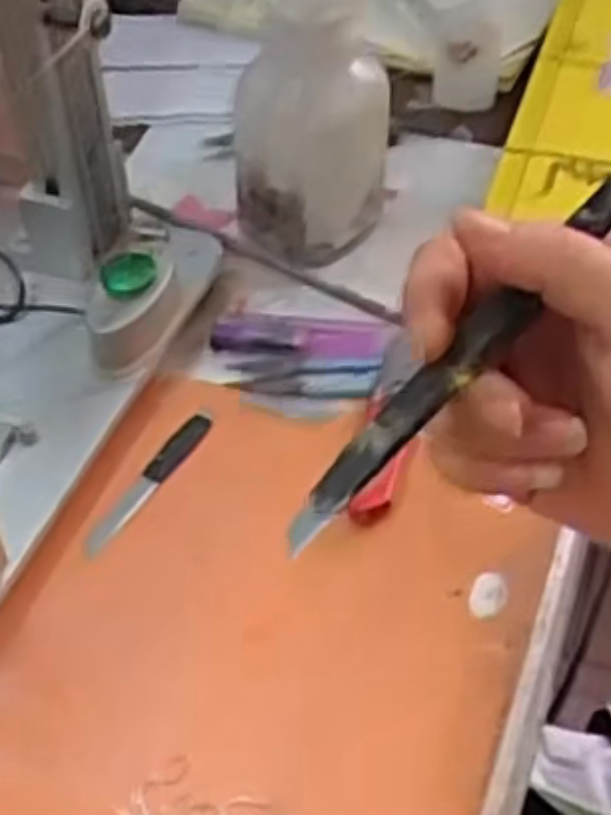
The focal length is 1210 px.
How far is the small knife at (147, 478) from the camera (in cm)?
48.1
